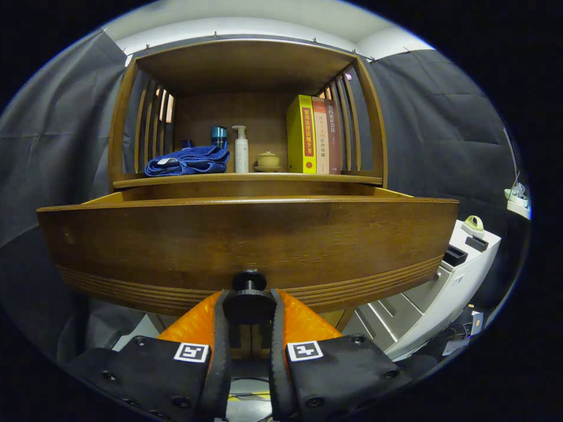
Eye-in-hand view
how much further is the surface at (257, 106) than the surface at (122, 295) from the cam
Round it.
around 21 inches
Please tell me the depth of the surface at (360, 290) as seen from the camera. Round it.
around 7 inches
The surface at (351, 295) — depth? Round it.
around 7 inches
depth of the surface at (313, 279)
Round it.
around 6 inches
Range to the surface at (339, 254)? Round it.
around 6 inches
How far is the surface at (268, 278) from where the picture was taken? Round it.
around 6 inches
